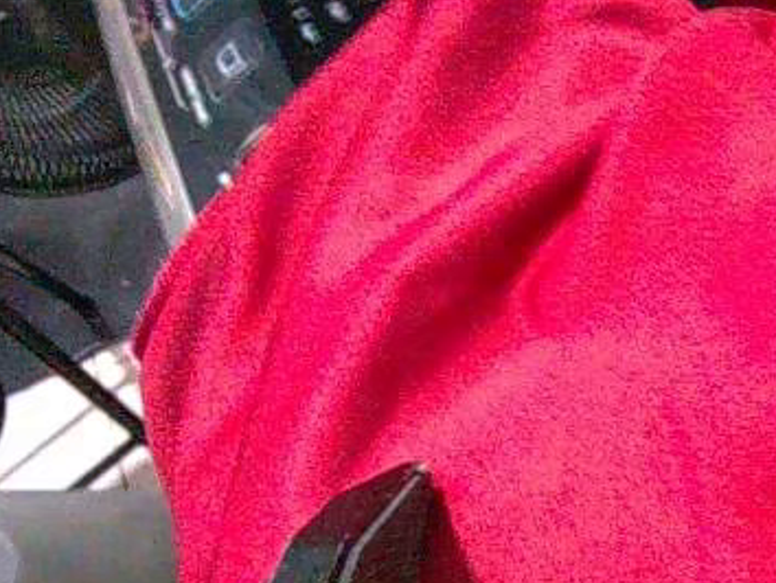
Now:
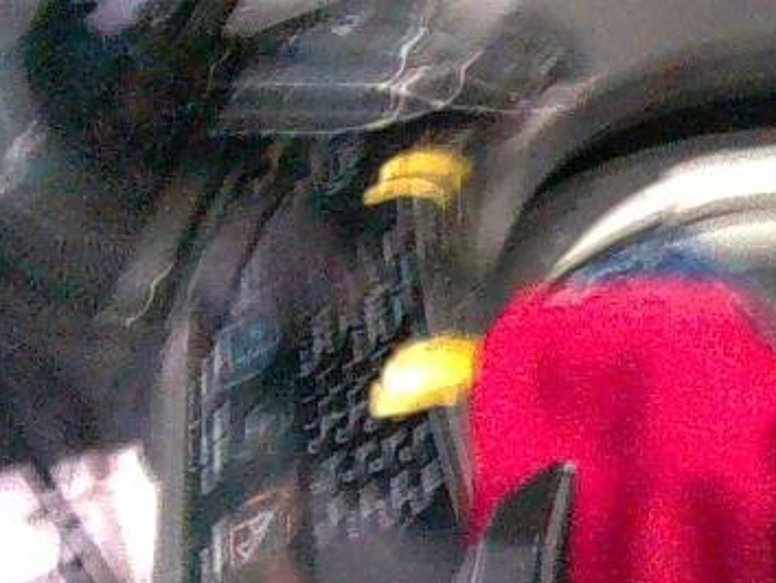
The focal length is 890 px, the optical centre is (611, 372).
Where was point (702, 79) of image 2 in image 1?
out of view
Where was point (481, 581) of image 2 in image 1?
on the gripper
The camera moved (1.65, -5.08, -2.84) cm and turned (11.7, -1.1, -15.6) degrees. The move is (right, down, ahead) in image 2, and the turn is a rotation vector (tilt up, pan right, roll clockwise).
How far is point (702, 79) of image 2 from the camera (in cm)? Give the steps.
In image 1: out of view, so can't triangulate
Depth ~ 43.3 cm
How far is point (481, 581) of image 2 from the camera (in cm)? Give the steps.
In image 1: it moves with the camera, so can't triangulate
Depth ~ 8.3 cm
